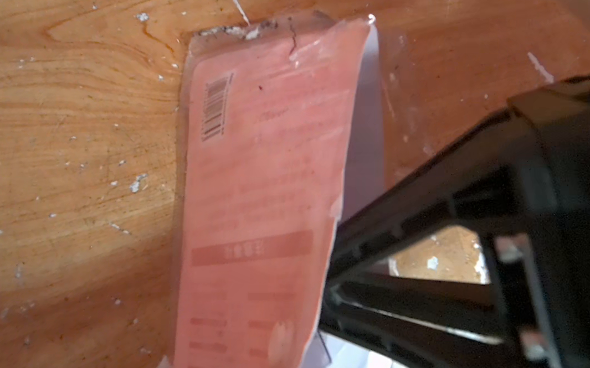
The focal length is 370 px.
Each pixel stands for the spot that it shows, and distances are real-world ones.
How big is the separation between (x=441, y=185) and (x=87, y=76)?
147mm

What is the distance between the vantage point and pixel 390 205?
0.10 metres

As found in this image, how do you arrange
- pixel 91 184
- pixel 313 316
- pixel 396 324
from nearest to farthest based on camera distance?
pixel 313 316 → pixel 396 324 → pixel 91 184

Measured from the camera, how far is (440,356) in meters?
0.11

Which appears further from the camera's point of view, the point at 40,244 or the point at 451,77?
the point at 451,77

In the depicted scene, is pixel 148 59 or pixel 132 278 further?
pixel 148 59

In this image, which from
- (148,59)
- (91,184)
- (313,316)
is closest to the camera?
(313,316)

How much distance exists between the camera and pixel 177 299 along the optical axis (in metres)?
0.14

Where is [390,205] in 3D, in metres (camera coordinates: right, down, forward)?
(0.026, 0.006, 0.104)

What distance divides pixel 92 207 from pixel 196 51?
82 mm

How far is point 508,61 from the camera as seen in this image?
23.1cm

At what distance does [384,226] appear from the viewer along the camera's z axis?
102 millimetres

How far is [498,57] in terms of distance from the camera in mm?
229

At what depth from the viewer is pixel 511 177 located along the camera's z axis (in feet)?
0.26

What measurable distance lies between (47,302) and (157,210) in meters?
0.05

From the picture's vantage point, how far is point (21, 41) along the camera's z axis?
0.15 m

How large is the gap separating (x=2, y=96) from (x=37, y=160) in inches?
1.16

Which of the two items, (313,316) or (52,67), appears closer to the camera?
(313,316)

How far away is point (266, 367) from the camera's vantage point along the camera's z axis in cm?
10.0

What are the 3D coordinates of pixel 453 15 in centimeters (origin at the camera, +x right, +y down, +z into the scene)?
(9.2, -9.2, 22.9)

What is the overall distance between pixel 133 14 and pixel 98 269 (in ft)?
0.36

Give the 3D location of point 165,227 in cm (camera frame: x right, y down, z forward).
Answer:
(-5.3, 1.7, 14.8)

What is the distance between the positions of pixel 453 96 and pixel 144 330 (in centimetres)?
18.8
